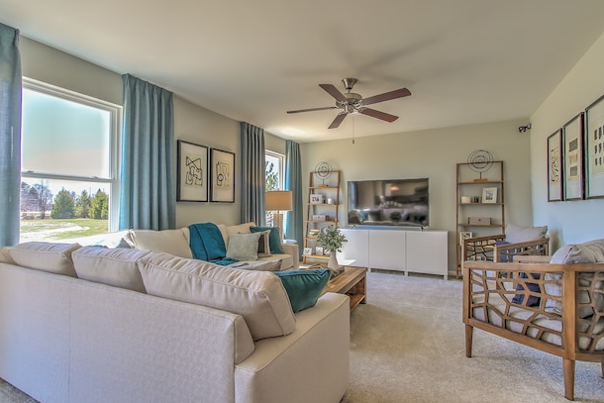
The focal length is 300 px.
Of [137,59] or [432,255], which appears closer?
[137,59]

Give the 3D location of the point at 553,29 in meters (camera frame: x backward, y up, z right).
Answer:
(-2.19, 1.27, 1.86)

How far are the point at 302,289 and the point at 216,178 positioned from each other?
10.4ft

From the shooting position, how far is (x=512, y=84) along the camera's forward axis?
3.22 meters

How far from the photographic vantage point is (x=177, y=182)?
12.1 feet

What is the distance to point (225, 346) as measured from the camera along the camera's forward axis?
1.05 metres

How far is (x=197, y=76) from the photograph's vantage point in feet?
10.2

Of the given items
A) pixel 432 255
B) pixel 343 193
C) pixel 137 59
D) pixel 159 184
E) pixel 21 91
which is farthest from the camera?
pixel 343 193

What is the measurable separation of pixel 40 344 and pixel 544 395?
9.40ft

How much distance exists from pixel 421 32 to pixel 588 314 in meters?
2.14

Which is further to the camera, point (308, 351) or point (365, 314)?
point (365, 314)

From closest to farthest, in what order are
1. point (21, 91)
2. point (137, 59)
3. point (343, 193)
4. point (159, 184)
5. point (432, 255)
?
point (21, 91) < point (137, 59) < point (159, 184) < point (432, 255) < point (343, 193)

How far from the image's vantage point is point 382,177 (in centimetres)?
554

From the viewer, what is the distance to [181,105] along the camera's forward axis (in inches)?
150

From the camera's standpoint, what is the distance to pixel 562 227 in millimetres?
3153

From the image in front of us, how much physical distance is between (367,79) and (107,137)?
8.89 feet

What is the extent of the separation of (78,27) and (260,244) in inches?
109

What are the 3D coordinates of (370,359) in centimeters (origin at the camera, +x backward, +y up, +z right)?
(-219, -115, 50)

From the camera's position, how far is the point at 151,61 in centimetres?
279

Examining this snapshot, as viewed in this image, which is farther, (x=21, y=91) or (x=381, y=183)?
(x=381, y=183)

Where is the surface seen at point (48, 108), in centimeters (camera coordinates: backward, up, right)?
(-263, 80, -218)

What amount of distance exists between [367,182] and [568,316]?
395 cm

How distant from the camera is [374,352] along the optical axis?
90.8 inches
